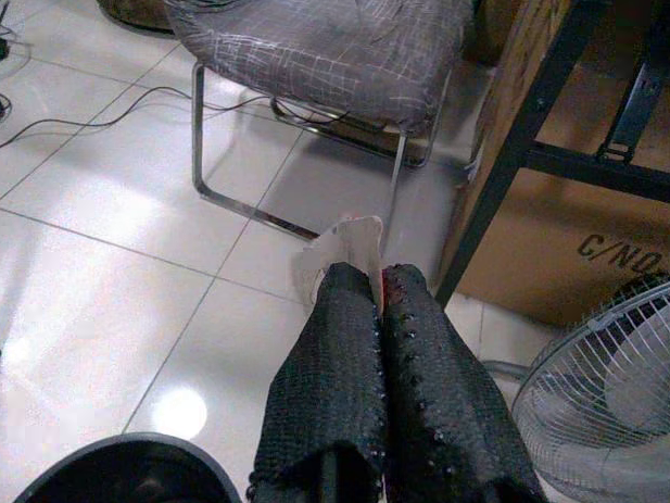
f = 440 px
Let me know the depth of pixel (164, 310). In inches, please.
33.8
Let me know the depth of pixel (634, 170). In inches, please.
17.8
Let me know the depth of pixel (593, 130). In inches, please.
21.4
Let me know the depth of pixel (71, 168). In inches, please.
41.3
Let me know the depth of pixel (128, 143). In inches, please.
44.0
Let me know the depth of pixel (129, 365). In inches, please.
31.0
